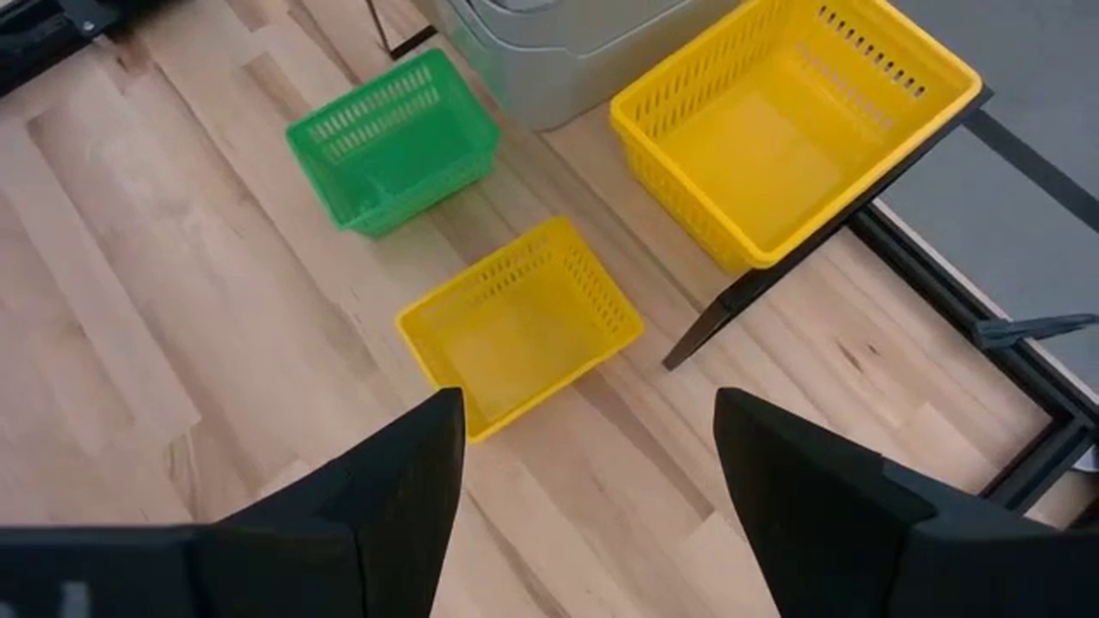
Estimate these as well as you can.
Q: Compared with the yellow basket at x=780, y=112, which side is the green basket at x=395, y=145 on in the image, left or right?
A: left
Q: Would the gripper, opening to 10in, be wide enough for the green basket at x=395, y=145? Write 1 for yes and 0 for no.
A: 1
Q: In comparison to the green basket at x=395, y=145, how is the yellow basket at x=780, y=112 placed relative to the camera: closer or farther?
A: closer
